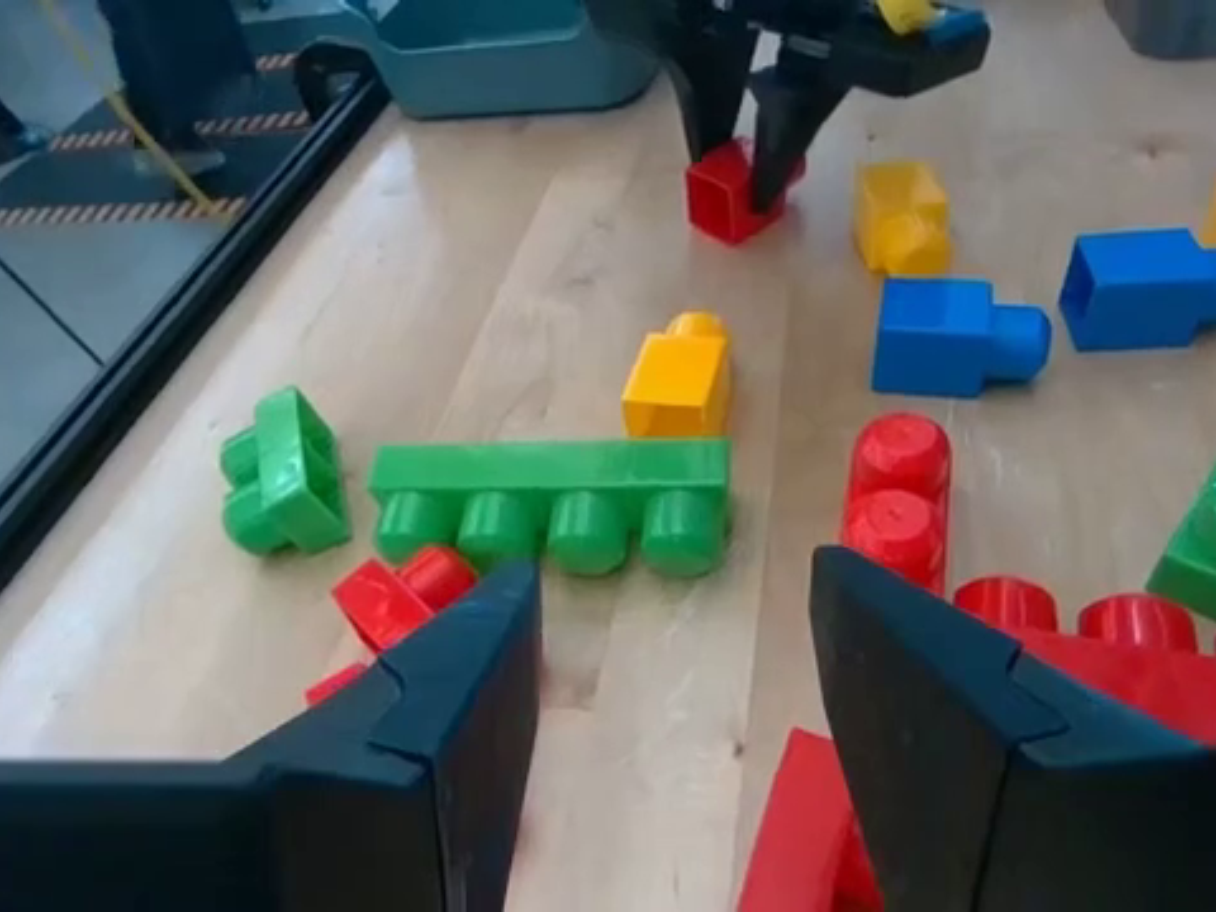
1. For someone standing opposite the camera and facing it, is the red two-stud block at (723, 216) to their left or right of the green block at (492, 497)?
left
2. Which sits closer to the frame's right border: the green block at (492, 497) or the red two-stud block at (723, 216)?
the red two-stud block
